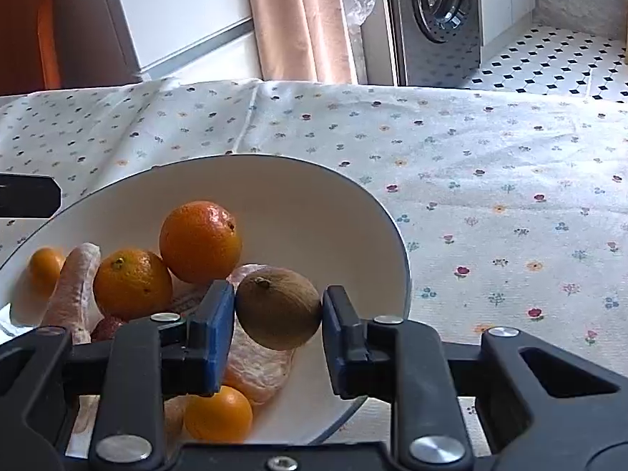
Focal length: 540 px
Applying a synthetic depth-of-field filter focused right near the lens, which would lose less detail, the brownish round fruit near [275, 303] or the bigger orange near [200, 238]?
The brownish round fruit.
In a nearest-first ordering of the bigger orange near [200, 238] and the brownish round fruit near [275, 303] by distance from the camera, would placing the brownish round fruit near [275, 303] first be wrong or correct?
Correct.
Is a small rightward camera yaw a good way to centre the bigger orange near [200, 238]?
No.
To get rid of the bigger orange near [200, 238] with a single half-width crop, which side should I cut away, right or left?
Left.
